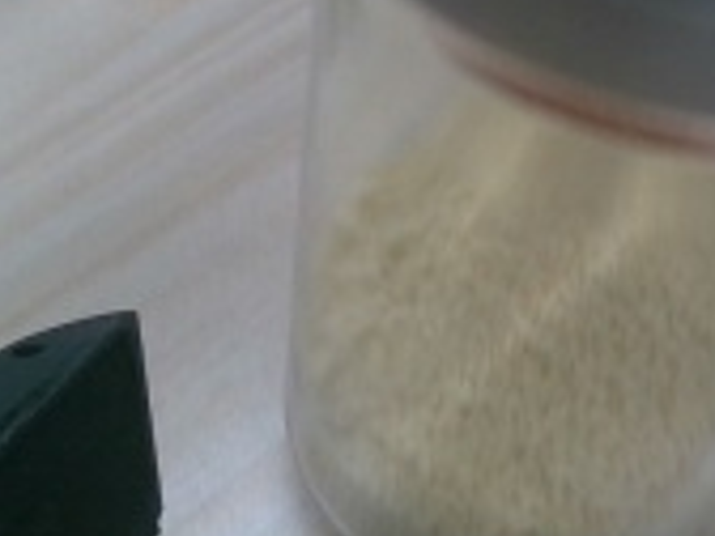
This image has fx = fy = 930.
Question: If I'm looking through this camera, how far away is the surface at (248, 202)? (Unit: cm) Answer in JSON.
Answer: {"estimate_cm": 17.7}

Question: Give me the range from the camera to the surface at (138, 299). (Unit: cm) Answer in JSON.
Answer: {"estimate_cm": 16.4}

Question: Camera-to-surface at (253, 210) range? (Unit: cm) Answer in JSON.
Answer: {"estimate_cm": 17.6}

